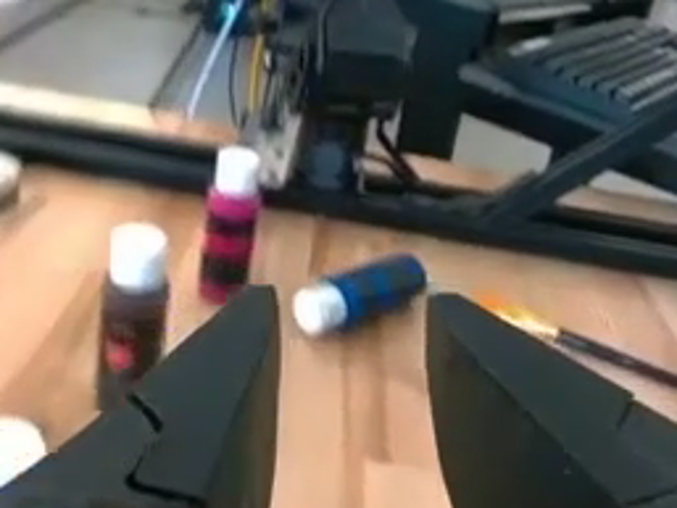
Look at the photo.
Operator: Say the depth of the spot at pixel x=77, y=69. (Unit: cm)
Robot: 333.7 cm
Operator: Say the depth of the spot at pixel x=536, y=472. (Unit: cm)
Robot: 7.5 cm
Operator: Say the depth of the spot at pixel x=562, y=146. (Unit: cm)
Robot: 90.7 cm
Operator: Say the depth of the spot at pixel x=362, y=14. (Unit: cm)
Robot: 63.6 cm
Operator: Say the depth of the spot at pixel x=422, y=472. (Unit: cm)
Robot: 45.4 cm
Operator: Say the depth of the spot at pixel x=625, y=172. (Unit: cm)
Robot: 89.2 cm
